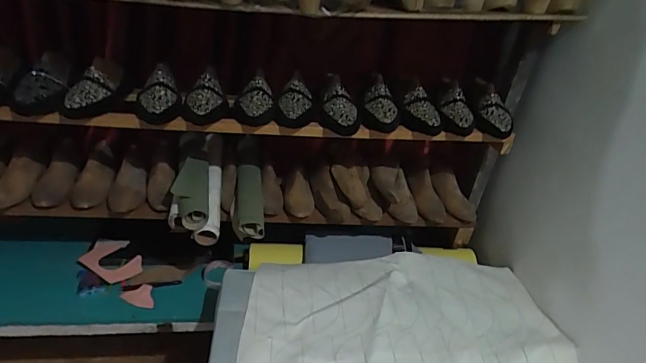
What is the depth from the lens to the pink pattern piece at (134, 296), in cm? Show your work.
Edges: (119, 296), (151, 296)
True size parallel to the image plane ≈ 7.5 cm
Apparent size = 151 - 119 = 32 px
Focal length ≈ 430 px
Distance = focal length · true size / apparent size = 430 · 7.5 / 32 = 100.8 cm
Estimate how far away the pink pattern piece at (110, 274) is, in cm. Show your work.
Edges: (77, 260), (142, 260)
True size parallel to the image plane ≈ 16.3 cm
Apparent size = 142 - 77 = 65 px
Distance = focal length · true size / apparent size = 430 · 16.3 / 65 = 107.8 cm
